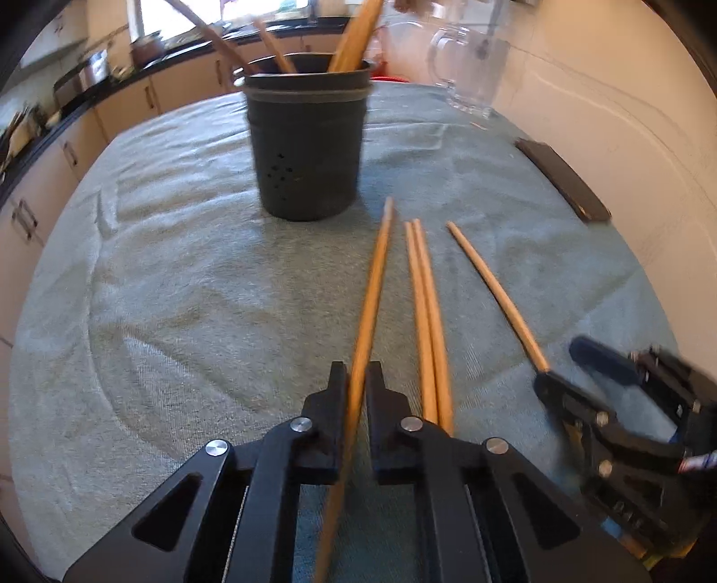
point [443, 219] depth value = 193mm
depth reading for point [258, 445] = 72mm
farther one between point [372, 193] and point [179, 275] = point [372, 193]
